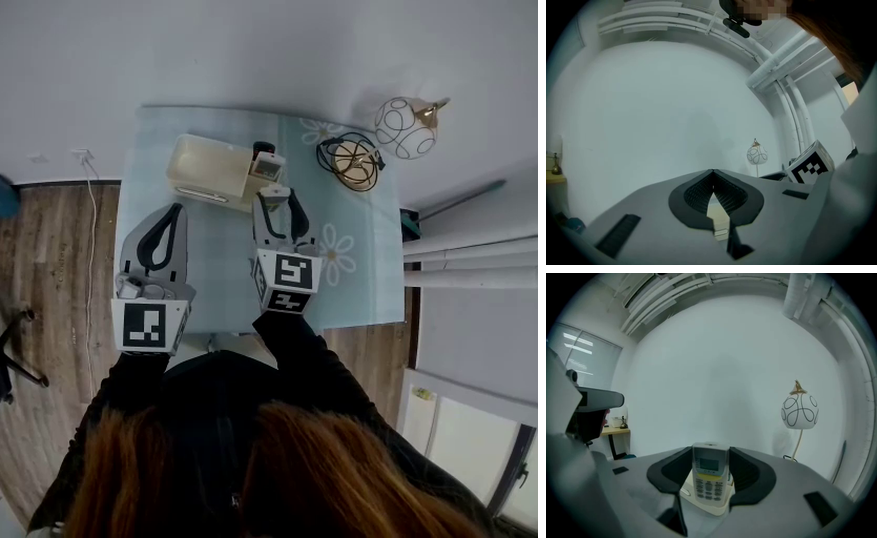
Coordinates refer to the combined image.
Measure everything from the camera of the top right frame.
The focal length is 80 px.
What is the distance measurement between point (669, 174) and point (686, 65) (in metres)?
0.98

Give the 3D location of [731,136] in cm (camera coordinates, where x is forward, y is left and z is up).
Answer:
(64.0, -16.5, -3.7)

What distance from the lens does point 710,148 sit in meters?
0.54

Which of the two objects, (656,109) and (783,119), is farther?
(783,119)

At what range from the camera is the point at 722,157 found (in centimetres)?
56.3

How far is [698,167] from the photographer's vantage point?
0.48 meters

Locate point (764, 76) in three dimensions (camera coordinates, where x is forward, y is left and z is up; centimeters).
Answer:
(83.0, -73.2, 78.8)

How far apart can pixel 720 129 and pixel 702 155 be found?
24.0 cm

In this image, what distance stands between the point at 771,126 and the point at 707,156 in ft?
3.43

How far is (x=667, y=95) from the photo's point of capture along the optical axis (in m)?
0.51

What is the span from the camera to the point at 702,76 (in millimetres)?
685

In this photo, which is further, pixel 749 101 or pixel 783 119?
pixel 783 119

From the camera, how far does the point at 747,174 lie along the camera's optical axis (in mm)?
617

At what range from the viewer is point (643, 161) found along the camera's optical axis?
358mm

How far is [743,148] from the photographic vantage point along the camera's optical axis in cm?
66.2

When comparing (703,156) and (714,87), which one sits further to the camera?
(714,87)

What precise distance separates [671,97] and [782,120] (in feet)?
4.94

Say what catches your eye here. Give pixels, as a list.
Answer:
- cream box (719,214)
